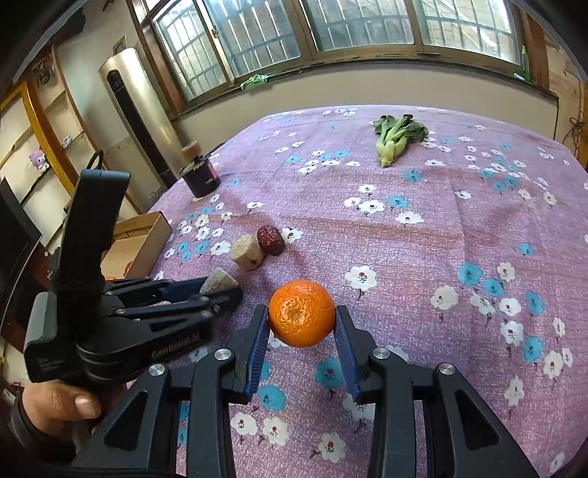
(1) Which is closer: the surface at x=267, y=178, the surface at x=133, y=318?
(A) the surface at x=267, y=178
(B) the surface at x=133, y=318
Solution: (B)
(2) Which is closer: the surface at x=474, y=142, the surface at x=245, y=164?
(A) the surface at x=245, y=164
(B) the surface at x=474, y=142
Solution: (B)
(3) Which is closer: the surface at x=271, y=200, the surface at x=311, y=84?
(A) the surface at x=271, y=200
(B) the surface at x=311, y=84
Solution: (A)
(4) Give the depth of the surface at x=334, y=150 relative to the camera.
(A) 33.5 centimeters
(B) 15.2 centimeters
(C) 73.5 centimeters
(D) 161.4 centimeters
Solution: (A)
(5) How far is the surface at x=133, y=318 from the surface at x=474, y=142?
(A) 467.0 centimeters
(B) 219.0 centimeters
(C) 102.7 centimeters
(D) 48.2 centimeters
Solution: (D)
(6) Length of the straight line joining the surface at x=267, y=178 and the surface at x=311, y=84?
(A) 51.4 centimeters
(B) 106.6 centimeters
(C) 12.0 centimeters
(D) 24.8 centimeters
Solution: (B)
